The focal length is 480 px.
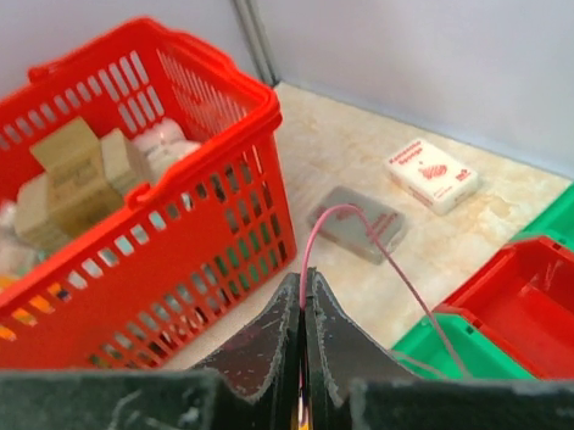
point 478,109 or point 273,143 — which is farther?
point 478,109

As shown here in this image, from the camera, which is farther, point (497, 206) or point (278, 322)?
point (497, 206)

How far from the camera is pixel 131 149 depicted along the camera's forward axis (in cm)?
59.0

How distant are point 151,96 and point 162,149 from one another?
83 mm

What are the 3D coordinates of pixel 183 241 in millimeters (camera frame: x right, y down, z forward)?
(-96, 25, 453)

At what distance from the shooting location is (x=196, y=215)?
442mm

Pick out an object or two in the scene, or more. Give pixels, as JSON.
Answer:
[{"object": "pink strand", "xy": [312, 236]}]

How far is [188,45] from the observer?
1.751 feet

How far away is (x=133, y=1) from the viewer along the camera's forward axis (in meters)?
0.690

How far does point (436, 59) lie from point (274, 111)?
0.307 meters

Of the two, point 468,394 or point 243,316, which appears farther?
point 243,316

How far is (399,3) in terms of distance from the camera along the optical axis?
0.598 meters

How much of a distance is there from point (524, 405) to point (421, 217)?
58.6 centimetres

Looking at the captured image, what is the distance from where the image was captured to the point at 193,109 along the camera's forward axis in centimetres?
63.0

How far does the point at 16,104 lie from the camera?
1.887ft

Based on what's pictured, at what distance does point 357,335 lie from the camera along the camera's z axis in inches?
3.70

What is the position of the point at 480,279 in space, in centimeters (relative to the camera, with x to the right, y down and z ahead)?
(19.9, 6.6, 47.7)

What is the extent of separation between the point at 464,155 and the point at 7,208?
59.5 cm
